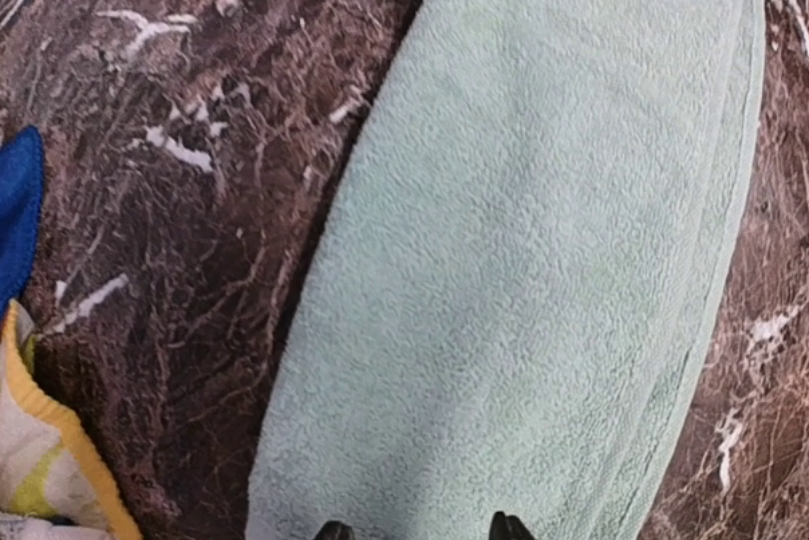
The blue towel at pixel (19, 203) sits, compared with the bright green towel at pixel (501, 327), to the left in the photo.
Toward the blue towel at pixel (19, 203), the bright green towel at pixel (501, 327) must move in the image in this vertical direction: up.
